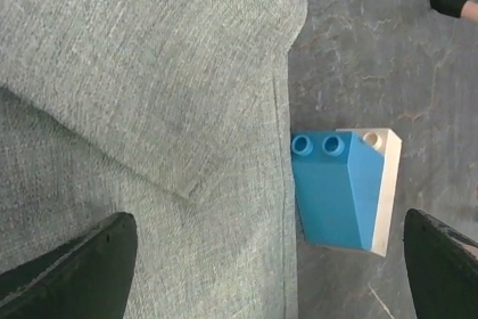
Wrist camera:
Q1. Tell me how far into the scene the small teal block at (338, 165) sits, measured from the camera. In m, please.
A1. approximately 0.218 m

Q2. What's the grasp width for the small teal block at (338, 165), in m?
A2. approximately 0.041 m

